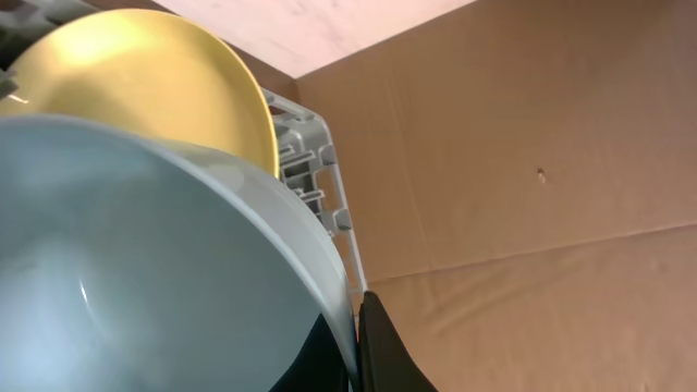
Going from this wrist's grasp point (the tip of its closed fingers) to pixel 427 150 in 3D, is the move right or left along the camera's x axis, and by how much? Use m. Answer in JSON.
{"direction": "right", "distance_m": 0.137}

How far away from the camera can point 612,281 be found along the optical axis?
49.3 cm

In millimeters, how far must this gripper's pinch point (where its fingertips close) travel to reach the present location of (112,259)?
98

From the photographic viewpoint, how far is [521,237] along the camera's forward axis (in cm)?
53.7

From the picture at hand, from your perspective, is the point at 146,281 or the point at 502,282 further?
the point at 502,282

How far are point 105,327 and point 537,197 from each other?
54.8cm

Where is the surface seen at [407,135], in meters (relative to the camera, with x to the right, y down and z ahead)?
(0.106, -0.100, 0.602)

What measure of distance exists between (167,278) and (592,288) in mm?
569

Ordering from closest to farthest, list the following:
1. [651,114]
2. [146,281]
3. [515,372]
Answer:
[146,281] → [651,114] → [515,372]

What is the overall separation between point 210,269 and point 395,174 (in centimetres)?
50.2

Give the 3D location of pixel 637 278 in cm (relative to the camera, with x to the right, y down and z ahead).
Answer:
(40.3, 11.5, 48.2)

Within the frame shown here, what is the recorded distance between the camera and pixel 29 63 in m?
0.20

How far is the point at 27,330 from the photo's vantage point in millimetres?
124

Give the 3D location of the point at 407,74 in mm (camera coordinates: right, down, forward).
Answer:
(106, -204, 599)

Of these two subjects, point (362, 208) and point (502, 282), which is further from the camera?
point (362, 208)

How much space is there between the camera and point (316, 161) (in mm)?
513

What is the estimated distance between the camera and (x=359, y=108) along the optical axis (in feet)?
2.08

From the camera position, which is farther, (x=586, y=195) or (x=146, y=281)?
(x=586, y=195)

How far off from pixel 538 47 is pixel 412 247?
1.194ft

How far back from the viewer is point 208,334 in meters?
0.14

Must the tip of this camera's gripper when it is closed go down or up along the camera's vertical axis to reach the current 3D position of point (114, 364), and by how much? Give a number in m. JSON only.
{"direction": "down", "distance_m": 0.033}

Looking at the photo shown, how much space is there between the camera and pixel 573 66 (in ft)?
1.66

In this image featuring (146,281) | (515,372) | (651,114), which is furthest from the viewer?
(515,372)

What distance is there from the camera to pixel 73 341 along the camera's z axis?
0.13m

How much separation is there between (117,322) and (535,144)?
1.816 ft

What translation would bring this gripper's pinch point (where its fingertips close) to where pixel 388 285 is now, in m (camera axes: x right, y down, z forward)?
(0.076, 0.125, 0.525)

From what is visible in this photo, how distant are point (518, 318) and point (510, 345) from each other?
0.152 ft
